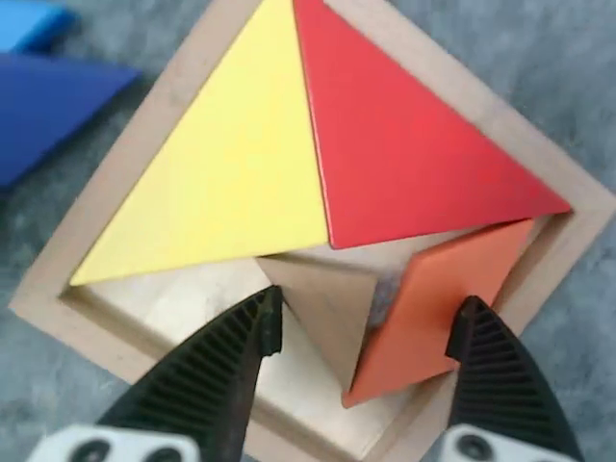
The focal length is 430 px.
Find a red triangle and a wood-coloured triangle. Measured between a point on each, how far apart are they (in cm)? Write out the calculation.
Red triangle: pixel (409, 168), depth: about 12.0 cm
Wood-coloured triangle: pixel (328, 295), depth: about 12.5 cm
Gap across the image: about 4.2 cm
Depth gap = 12.5 - 12.0 = 0.5 cm
Distance = sqrt(gap across the image^2 + depth gap^2) = sqrt(4.2^2 + 0.5^2) = 4.2 cm
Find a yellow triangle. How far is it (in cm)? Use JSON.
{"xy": [229, 190], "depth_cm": 11.8}
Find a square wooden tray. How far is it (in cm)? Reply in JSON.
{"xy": [122, 324], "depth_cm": 12.5}
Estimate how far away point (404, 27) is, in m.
0.11
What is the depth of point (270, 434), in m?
0.13
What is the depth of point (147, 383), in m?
0.09
